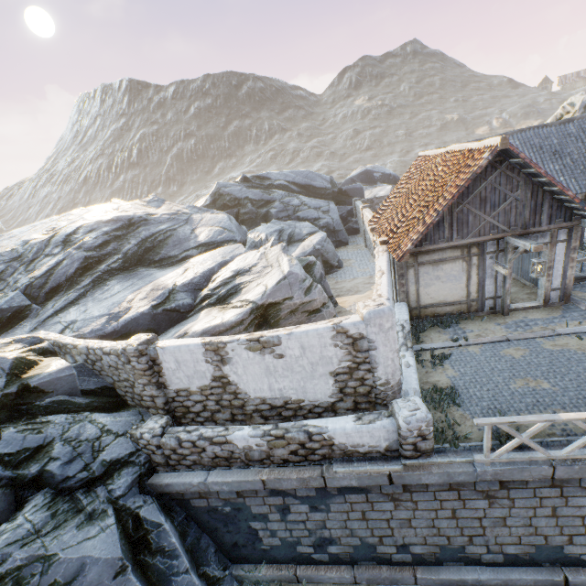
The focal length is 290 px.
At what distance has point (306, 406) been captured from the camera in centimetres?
752

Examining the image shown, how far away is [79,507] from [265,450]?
13.7ft

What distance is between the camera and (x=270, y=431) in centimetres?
686

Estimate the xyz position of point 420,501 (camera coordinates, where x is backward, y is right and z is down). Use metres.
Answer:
(-6.65, 2.90, 4.73)

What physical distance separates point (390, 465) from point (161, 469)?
570 cm

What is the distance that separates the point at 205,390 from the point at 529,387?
8.42 metres

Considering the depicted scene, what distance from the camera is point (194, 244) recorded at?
57.6ft

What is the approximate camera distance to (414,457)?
6.35m

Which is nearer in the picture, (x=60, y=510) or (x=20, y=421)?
(x=60, y=510)

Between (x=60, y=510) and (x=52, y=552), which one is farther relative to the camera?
(x=60, y=510)

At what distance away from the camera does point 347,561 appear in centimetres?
732

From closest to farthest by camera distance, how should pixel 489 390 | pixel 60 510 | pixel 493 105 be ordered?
pixel 60 510 < pixel 489 390 < pixel 493 105

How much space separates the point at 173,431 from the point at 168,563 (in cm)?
277

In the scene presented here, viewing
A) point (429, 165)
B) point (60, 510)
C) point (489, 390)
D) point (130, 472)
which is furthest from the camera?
point (429, 165)

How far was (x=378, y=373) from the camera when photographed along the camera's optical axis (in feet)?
22.5

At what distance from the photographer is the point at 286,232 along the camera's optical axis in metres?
20.9

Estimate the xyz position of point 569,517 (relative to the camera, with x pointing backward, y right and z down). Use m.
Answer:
(-6.24, 5.90, 4.79)

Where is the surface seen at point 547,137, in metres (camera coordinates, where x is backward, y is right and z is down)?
(-14.12, 12.25, -7.48)

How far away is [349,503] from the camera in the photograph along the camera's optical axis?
6.93 meters

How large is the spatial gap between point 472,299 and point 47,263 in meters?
19.3

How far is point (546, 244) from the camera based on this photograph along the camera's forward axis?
9.91 meters

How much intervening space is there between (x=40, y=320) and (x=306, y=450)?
12.2 m

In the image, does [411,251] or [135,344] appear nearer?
[135,344]
